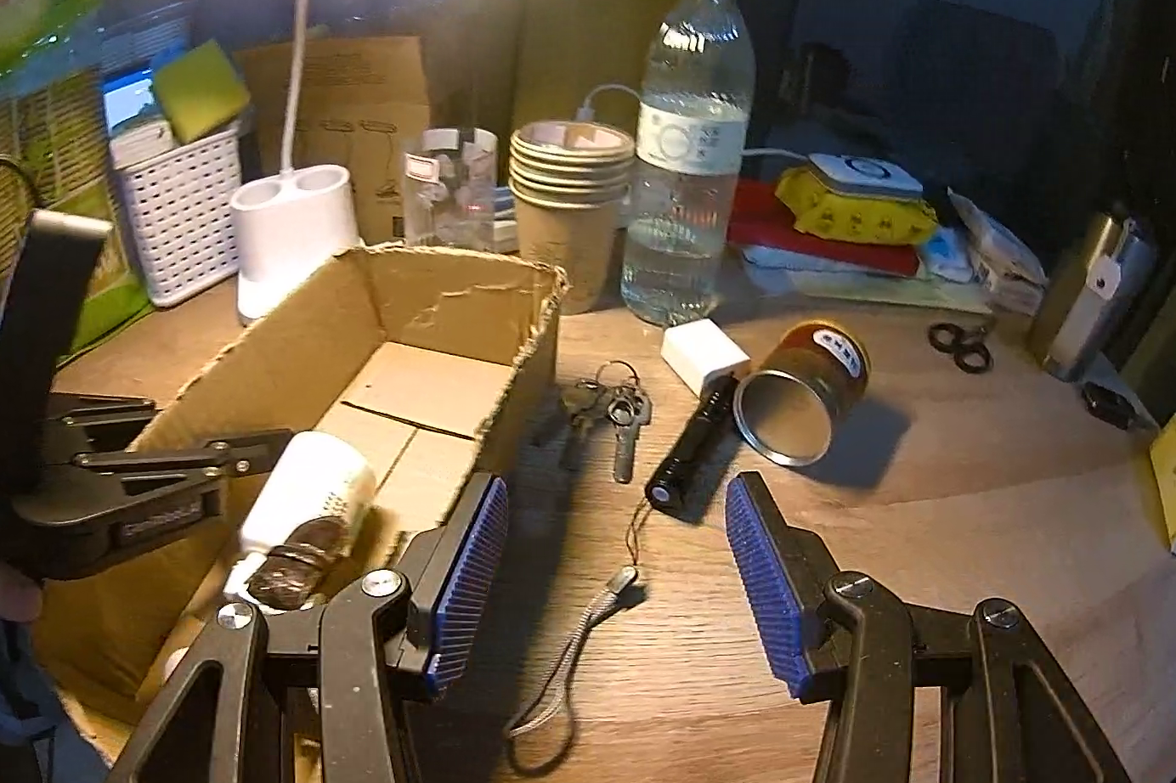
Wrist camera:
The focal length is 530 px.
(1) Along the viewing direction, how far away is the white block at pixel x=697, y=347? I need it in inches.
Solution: Approx. 12 in.
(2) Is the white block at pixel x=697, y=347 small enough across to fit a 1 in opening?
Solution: No.
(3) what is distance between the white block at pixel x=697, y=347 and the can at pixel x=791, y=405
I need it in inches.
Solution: Approx. 3 in.
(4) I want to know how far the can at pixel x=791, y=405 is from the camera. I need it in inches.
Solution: Approx. 9 in.
